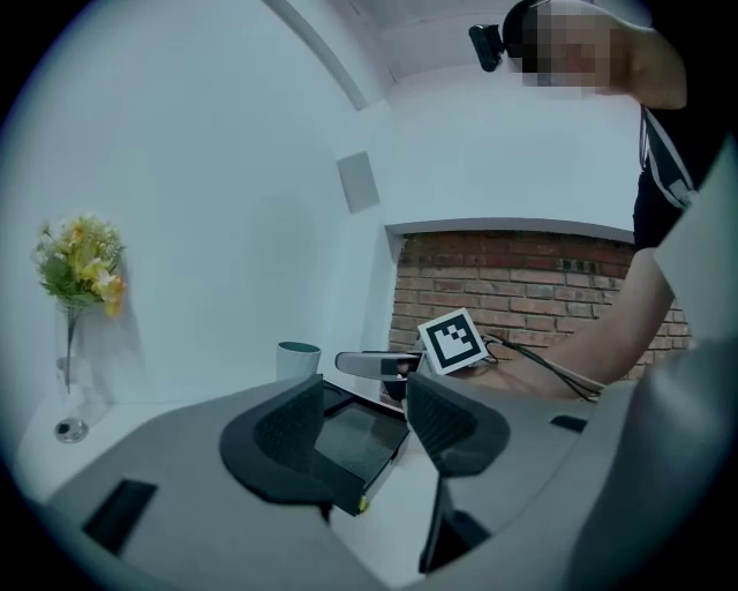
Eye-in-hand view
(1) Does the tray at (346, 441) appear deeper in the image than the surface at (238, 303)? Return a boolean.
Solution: False
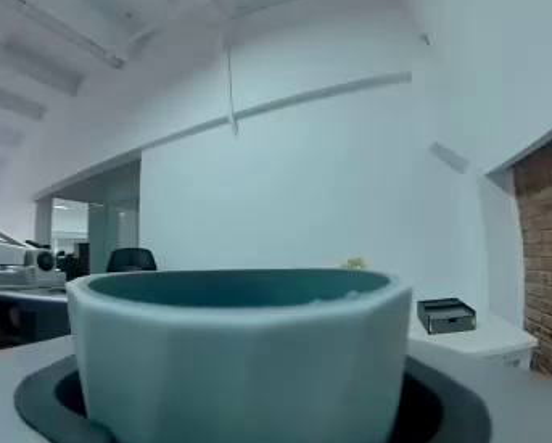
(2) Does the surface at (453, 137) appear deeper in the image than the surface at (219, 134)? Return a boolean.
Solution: False
